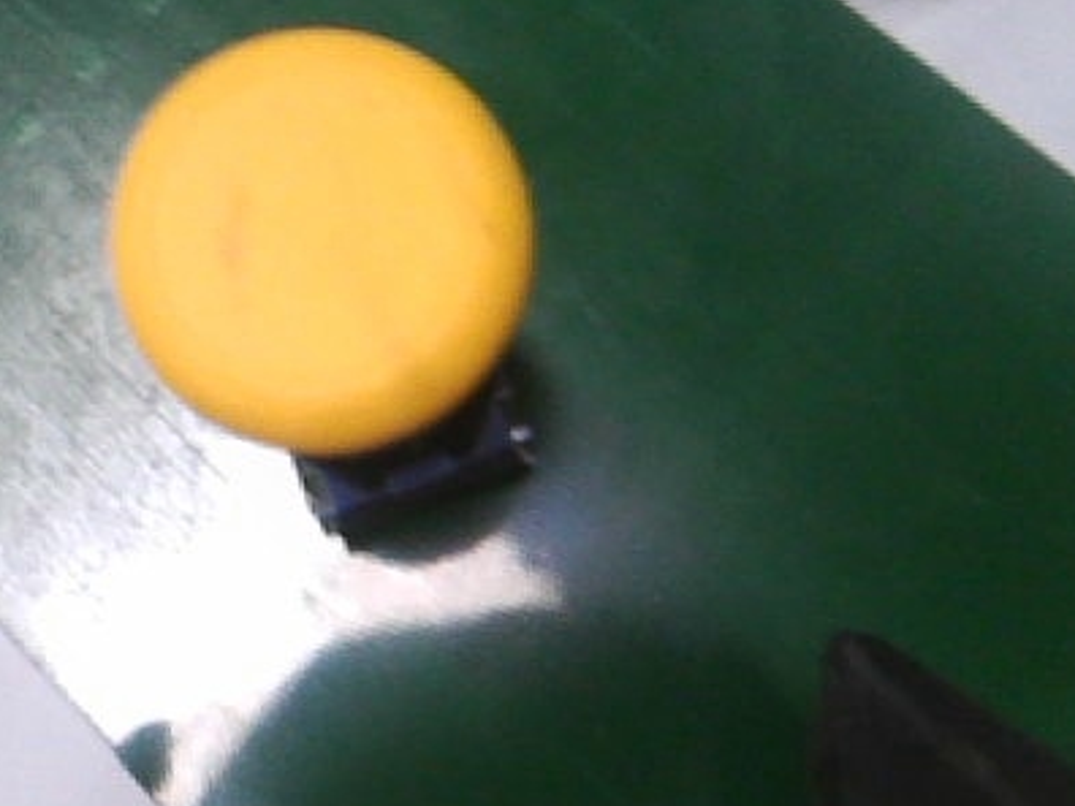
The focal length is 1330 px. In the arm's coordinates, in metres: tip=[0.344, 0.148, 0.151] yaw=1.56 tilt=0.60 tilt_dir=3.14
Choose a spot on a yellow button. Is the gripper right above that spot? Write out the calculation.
Yellow button: at (321, 207)
Going straight down, the gripper lands at: (400, 747)
Error right in the picture ≈ -0.003 m
Error up in the picture ≈ 0.036 m
Picture right, in the arm's axes = (cos(yaw), sin(yaw)) = (cos(1.56), sin(1.56)) = (0.011, 1.000)
Picture up, in the arm's axes = (-sin(yaw), cos(yaw)) = (-1.000, 0.011)
Move = error right × picture right + error up × picture up = -0.003 × (0.011, 1.000) + 0.036 × (-1.000, 0.011) = (-0.036, -0.003) m
New position = tip + move = (0.344, 0.148) + (-0.036, -0.003) = (0.308, 0.145) m
Length of the move = √((-0.036)² + (-0.003)²) = 0.036 m
Lined up (within 0.02 m)? 0.036 ≥ 0.02, so no
